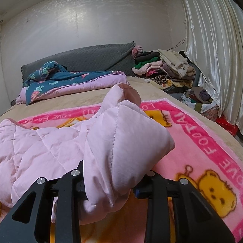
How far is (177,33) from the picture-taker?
1544 millimetres

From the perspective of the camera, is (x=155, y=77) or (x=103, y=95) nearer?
(x=103, y=95)

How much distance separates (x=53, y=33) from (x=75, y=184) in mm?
2505

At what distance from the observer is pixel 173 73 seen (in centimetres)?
138.3

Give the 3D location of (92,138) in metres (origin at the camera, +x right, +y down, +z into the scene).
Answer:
(-0.021, 0.012, 0.083)

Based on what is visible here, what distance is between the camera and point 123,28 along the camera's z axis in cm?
164.1

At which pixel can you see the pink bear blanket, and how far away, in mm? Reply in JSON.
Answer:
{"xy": [197, 134], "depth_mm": 350}

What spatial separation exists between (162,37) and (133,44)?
2.553 feet

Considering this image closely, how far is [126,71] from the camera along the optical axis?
1.81 m

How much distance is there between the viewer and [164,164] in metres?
0.26

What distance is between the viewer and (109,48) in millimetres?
1670

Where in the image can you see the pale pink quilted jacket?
(42,149)

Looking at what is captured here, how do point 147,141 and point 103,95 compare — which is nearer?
point 147,141

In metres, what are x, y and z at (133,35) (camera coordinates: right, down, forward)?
(0.263, -1.643, 1.724)

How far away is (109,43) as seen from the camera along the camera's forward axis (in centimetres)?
174.5

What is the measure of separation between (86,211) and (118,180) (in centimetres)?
3.4

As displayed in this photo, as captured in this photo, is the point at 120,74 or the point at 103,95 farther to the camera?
the point at 120,74

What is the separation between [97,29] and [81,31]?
31.0 centimetres

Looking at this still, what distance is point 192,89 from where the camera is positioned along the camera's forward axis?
4.301 ft
